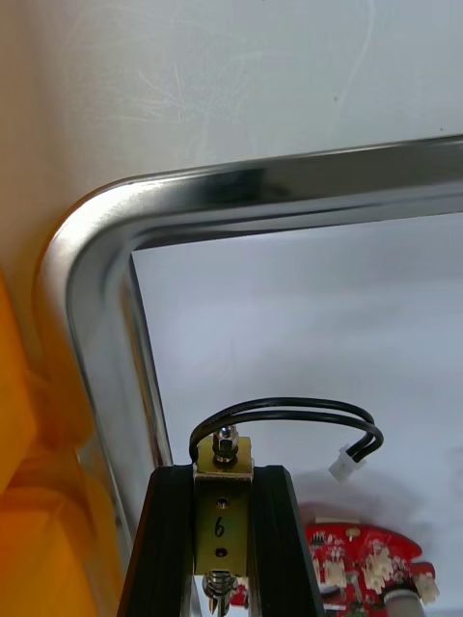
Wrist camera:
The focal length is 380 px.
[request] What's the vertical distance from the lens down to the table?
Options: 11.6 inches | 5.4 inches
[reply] 5.4 inches
